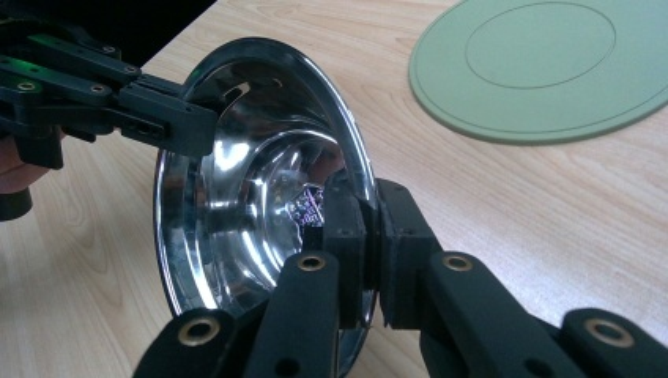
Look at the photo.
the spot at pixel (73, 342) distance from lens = 235 mm
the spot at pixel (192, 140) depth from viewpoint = 145 mm
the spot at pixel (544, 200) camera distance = 170 mm
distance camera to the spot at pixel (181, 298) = 164 mm
